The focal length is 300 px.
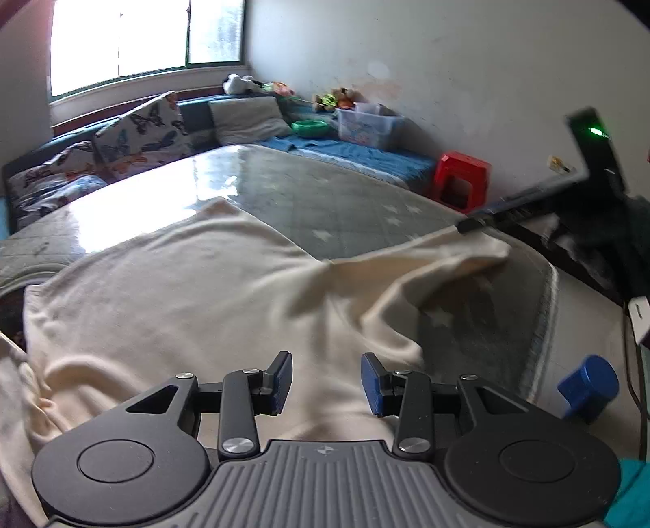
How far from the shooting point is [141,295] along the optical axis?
8.97 inches

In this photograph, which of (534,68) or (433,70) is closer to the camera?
(534,68)

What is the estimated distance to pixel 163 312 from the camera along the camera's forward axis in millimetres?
215

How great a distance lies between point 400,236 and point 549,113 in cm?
184.0

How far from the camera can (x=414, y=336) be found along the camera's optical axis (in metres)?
0.22

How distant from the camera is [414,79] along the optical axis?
1.68 metres

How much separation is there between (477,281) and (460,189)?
1598 mm

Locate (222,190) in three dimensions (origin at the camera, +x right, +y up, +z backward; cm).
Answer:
(-15.7, 14.3, -42.0)

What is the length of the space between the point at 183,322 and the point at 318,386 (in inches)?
4.46

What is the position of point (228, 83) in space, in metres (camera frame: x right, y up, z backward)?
(-0.799, 1.646, -1.959)

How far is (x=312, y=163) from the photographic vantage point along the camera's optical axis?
0.55 meters

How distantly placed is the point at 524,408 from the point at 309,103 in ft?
8.74

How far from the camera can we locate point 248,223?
1.045 ft

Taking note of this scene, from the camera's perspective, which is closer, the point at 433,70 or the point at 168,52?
the point at 433,70

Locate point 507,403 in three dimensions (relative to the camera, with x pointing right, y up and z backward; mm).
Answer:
(55, -36, -74)

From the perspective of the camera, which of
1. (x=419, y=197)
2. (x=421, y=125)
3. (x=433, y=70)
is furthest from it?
(x=421, y=125)

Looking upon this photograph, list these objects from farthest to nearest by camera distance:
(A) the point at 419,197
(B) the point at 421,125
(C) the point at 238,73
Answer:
1. (C) the point at 238,73
2. (B) the point at 421,125
3. (A) the point at 419,197

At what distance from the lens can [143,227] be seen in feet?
1.07

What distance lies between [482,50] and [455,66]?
9.14 inches

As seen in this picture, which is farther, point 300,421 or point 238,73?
point 238,73

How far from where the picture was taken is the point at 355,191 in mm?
440

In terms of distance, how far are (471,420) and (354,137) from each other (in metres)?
2.16

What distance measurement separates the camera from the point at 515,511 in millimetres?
33
